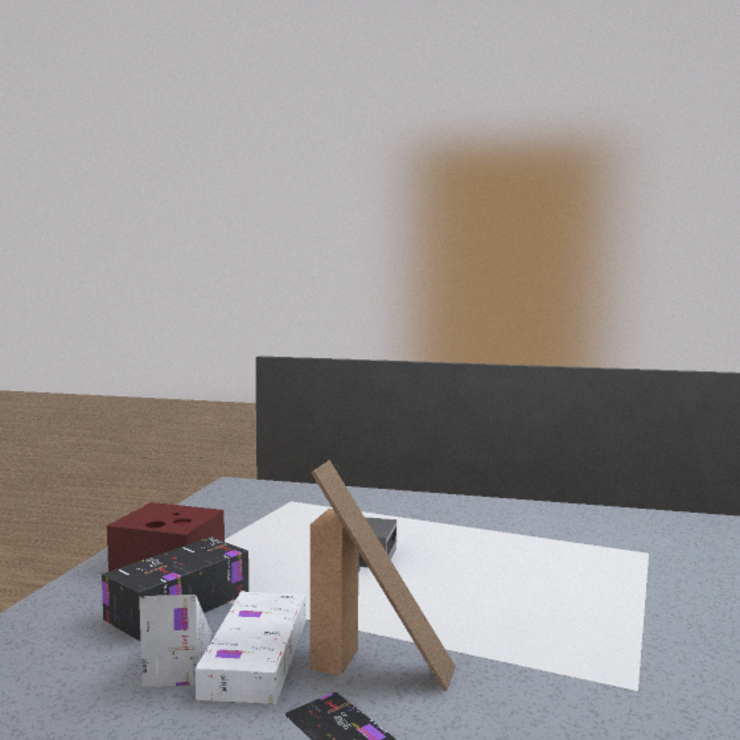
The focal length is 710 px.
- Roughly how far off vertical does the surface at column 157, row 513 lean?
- 90°
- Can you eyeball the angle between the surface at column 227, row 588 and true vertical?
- 0°
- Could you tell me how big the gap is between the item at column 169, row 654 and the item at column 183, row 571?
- 0.6 centimeters
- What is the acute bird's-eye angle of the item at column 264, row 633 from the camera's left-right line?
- 86°
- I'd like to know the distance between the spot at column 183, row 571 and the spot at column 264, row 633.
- 13.7 centimeters
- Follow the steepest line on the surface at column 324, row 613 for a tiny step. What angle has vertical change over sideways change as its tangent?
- 90°
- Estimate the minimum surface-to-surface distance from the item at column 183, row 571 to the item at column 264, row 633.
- 3.8 centimeters
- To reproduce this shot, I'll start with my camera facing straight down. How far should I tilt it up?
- 83°
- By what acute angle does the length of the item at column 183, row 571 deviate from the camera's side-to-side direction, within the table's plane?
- 51°
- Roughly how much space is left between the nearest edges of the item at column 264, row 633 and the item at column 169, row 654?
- 0.6 centimeters
